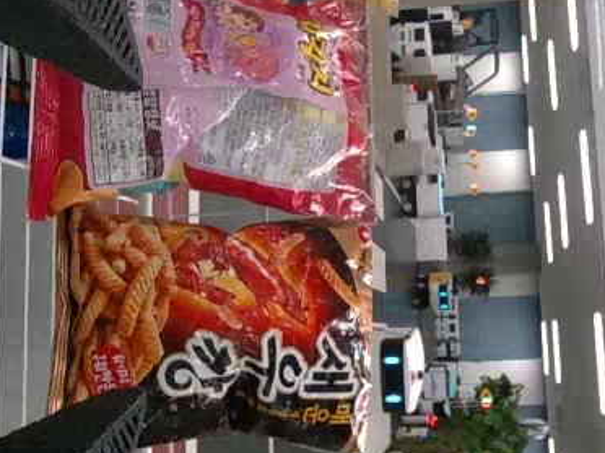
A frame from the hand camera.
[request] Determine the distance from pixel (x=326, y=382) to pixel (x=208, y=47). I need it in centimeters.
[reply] around 22.6 cm
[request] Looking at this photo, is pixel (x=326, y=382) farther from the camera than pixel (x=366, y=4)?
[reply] no
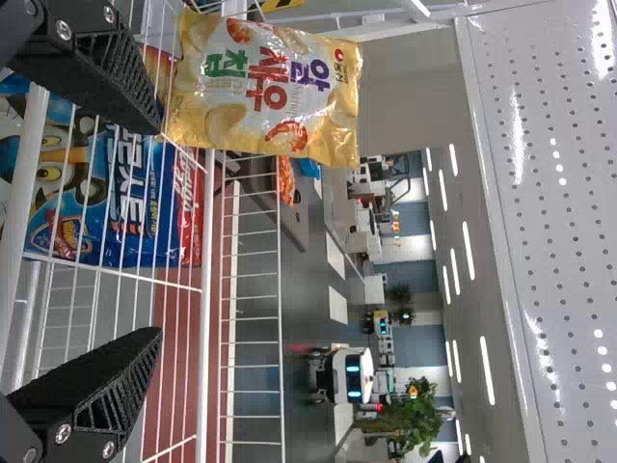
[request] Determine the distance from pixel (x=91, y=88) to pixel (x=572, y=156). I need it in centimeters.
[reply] around 46.1 cm
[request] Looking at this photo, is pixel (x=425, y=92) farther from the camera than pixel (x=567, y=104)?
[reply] yes
